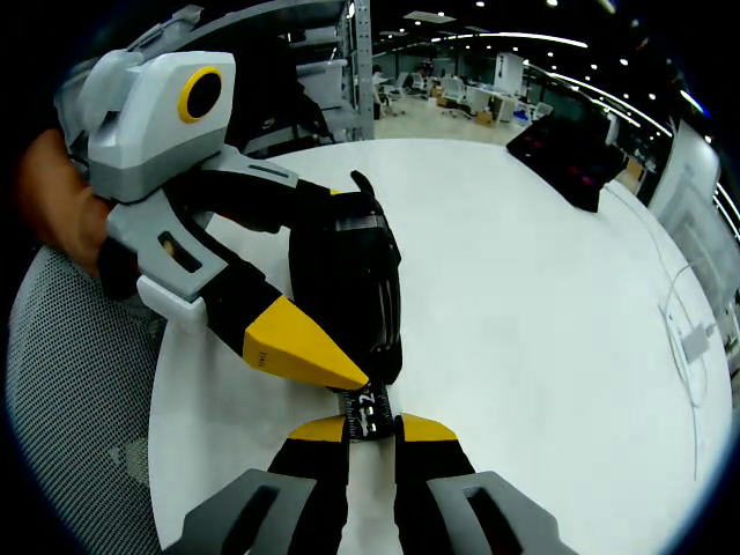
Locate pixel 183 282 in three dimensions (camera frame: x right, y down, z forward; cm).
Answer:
(-7.4, -0.4, 7.5)

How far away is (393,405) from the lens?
138 mm

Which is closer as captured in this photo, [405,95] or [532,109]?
[532,109]

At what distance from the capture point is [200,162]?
0.112 metres

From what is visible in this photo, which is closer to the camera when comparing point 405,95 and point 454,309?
point 454,309

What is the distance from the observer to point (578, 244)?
218mm

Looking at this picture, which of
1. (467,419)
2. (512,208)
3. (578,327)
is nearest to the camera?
(467,419)

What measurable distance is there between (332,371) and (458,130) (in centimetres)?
344.3

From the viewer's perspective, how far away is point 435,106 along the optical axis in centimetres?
331.1

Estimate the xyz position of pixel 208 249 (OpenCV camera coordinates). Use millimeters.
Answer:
(-72, -19, 89)

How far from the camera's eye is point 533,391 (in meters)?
0.131

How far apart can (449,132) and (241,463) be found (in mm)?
3313

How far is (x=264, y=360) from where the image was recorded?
0.088 metres

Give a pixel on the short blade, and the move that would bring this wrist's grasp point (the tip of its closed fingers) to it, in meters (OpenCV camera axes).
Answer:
(370,407), offset (-0.005, -0.005, -0.015)

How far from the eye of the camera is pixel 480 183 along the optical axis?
0.972ft

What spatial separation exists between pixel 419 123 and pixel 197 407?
140.66 inches

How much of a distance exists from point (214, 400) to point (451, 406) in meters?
0.162

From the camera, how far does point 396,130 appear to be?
8.239 feet
